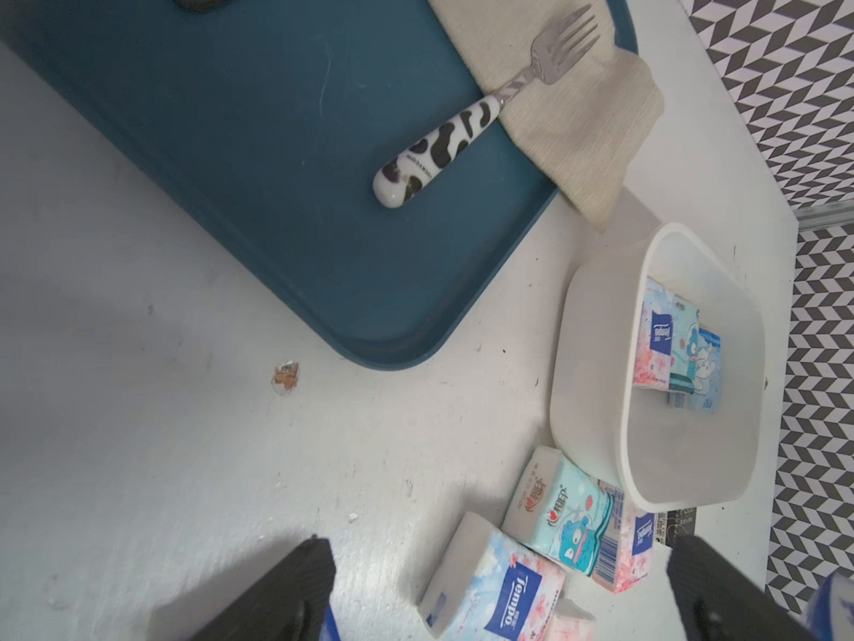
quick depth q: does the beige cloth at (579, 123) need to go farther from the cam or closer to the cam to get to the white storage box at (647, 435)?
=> farther
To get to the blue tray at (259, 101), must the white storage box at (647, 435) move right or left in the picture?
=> left
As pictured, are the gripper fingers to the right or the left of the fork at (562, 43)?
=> left
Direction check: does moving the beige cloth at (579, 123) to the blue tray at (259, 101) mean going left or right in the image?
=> left
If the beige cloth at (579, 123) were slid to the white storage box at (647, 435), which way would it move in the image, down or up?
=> down
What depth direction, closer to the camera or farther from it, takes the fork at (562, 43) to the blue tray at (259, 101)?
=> closer
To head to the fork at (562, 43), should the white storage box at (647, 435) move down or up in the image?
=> up
